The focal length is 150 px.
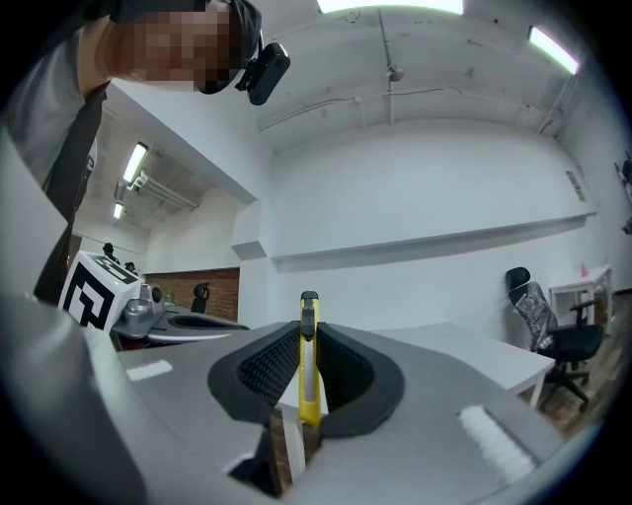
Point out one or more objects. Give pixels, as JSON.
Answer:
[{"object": "yellow utility knife", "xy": [308, 356]}]

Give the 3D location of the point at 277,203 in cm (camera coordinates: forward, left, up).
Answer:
(171.2, 45.3, 52.8)

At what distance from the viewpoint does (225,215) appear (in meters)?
2.15

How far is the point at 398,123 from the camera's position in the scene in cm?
144.1

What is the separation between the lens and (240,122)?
4.383 ft

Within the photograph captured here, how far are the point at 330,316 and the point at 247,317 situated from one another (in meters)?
0.86

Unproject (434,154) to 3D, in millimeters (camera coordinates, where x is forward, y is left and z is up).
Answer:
(1174, -1261, 992)

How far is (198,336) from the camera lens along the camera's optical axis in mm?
103

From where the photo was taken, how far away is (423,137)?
1271mm

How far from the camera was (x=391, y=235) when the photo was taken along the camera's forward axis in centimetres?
115.0

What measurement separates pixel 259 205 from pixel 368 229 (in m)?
1.18

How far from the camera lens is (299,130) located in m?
1.71

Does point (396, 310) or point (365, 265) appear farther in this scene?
point (365, 265)

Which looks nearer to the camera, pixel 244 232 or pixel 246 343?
pixel 246 343

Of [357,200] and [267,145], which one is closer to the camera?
[357,200]

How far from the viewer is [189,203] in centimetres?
262.5

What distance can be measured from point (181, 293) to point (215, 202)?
6.424 ft

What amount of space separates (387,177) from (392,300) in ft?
3.78
